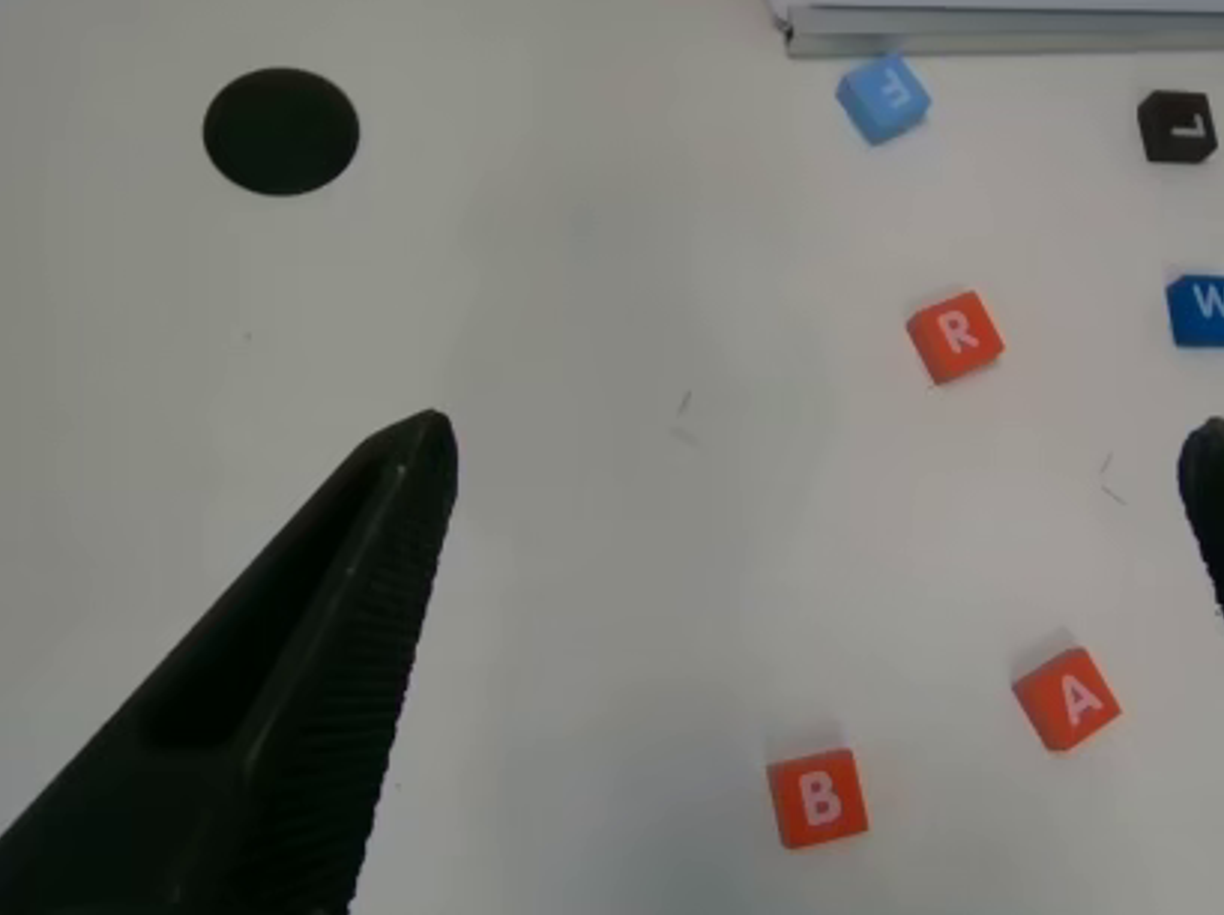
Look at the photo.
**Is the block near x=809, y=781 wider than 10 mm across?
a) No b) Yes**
b)

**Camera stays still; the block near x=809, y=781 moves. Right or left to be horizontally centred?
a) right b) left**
b)

